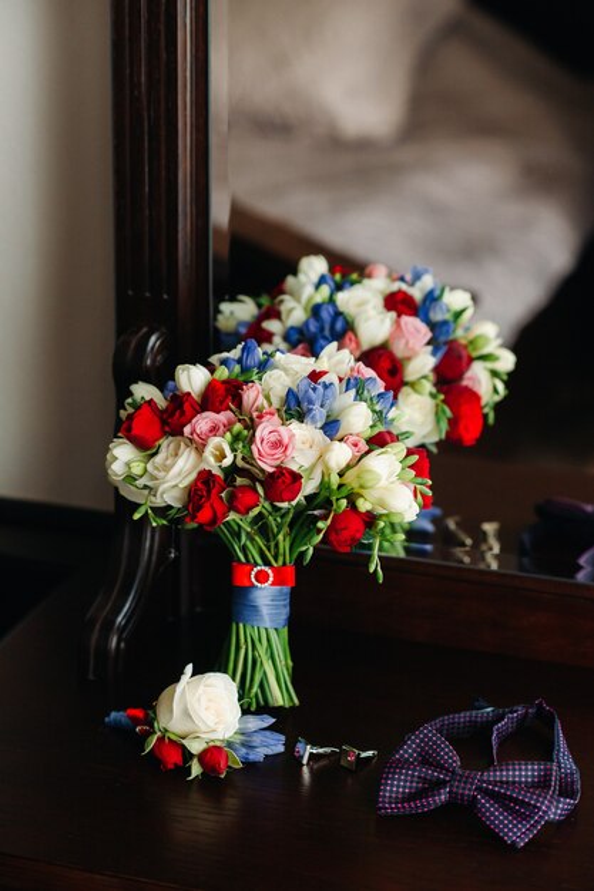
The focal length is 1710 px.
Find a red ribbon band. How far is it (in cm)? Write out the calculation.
Location: (262, 575)
Edge pixels: (231, 575), (294, 577)
Size in pixels = sqrt((294 - 231)^2 + (577 - 575)^2) = 63 px
True size ≈ 4.3 cm
Depth = focal length * true size / size in pixels = 1710 * 4.3 / 63 = 116.7 cm
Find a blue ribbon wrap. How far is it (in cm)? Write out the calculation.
Location: (261, 605)
Edge pixels: (231, 605), (289, 607)
Size in pixels = sqrt((289 - 231)^2 + (607 - 605)^2) = 58 px
True size ≈ 4.0 cm
Depth = focal length * true size / size in pixels = 1710 * 4.0 / 58 = 117.9 cm
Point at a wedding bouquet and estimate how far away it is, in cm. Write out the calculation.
Location: (269, 478)
Edge pixels: (249, 339), (289, 703)
Size in pixels = sqrt((289 - 249)^2 + (703 - 339)^2) = 366 px
True size ≈ 24.1 cm
Depth = focal length * true size / size in pixels = 1710 * 24.1 / 366 = 112.6 cm
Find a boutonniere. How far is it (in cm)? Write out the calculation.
Location: (201, 726)
Edge pixels: (110, 713), (284, 739)
Size in pixels = sqrt((284 - 110)^2 + (739 - 713)^2) = 176 px
True size ≈ 11.6 cm
Depth = focal length * true size / size in pixels = 1710 * 11.6 / 176 = 112.7 cm
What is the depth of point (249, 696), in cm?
120.1
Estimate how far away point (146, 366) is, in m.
1.262
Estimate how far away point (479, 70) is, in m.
1.369
